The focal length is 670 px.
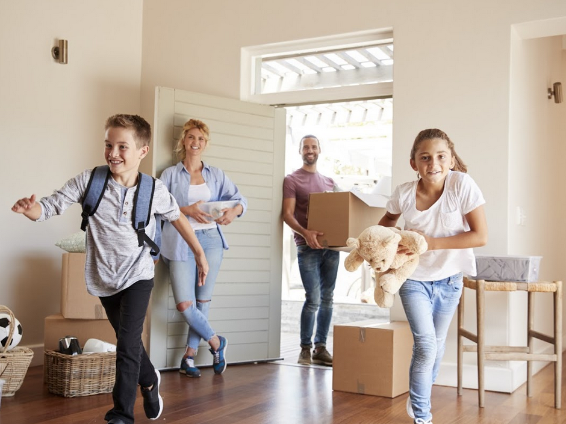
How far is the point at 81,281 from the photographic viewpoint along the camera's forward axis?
3997 millimetres

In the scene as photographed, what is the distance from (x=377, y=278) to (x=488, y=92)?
186cm

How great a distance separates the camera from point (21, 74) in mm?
4357

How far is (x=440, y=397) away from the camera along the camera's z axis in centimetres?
368

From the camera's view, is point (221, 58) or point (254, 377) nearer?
point (254, 377)

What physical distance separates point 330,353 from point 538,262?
1955mm

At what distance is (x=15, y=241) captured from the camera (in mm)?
4300

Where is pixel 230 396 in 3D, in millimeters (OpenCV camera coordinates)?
(-279, 979, 3519)

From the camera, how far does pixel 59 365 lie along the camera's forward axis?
3381 millimetres

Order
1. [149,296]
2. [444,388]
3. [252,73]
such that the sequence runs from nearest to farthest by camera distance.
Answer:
[149,296] < [444,388] < [252,73]

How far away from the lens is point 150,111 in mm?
5138

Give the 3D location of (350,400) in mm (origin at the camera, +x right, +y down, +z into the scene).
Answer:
(354, 995, 3544)

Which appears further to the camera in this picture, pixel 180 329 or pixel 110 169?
pixel 180 329

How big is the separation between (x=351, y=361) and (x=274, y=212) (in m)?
1.41

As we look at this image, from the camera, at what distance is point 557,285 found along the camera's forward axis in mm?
3659

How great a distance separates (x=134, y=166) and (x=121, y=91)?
2.72 meters

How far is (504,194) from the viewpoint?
3.97 m

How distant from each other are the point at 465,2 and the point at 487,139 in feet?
2.78

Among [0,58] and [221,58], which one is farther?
[221,58]

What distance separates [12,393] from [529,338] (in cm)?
287

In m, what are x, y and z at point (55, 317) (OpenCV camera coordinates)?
(-1.38, 0.64, 3.97)

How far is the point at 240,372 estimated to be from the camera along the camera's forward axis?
4.27 m

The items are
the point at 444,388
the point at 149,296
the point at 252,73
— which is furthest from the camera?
the point at 252,73
